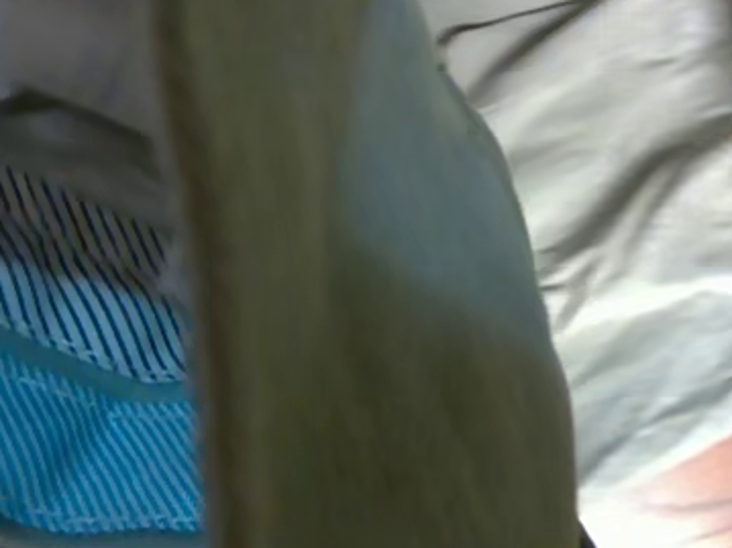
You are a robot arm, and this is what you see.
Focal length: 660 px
Query: How far apart are the point at x=661, y=174 and the point at x=596, y=15 in real space, point to point, in mm? Digits only.
Result: 86
Query: what is distance of the point at x=596, y=15 to the camera
(Unit: mm) Digits only.
Result: 310
Query: From this vantage point, how far off is the point at x=684, y=379, in mm? Digits only.
Result: 322
Query: What depth would a depth sensor at the camera report for the point at x=588, y=204, in mm? Digits only.
Result: 319
Query: In this picture, how far from the camera is the point at x=635, y=58, in mm? Digits only.
Result: 310
Query: distance from the point at x=516, y=155 to the point at x=635, y=58, in mm? Digits only.
Result: 77
